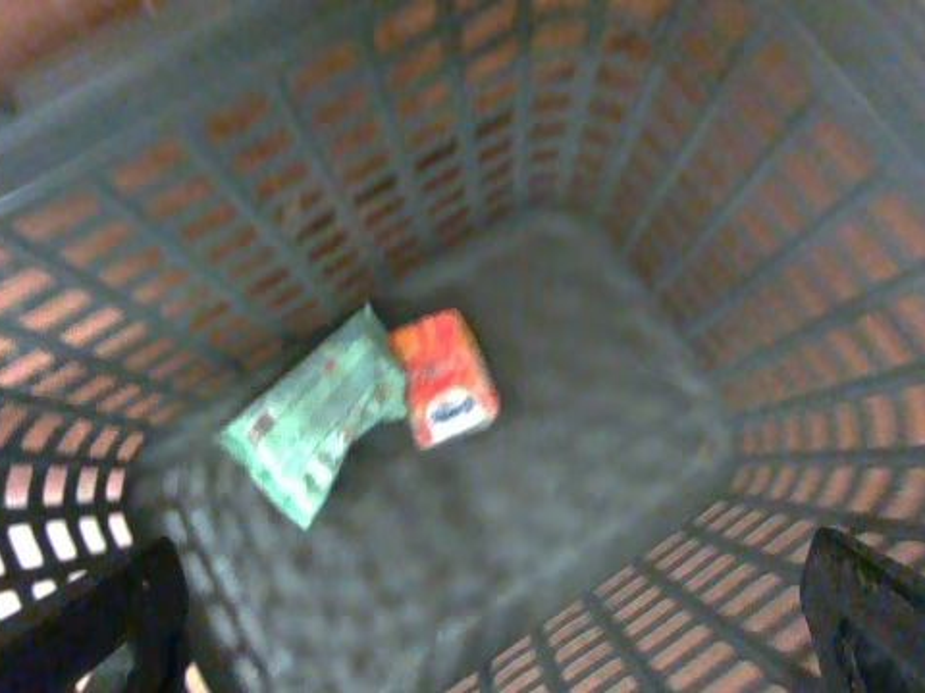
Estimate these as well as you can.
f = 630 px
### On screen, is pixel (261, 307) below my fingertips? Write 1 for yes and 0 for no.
0.

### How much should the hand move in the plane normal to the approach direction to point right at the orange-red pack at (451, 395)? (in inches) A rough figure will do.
Move the gripper 1 in left and 5 in down.

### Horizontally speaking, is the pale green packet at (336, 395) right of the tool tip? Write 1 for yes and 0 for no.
0

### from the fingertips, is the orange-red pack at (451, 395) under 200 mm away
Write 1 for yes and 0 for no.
0

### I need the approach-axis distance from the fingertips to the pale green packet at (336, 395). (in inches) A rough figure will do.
10 in more.

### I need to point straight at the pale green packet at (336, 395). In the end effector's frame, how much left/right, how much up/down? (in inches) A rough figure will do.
Go 4 in left and 5 in down.

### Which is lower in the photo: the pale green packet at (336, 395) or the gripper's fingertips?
In the photo, the gripper's fingertips appear lower than the pale green packet at (336, 395).

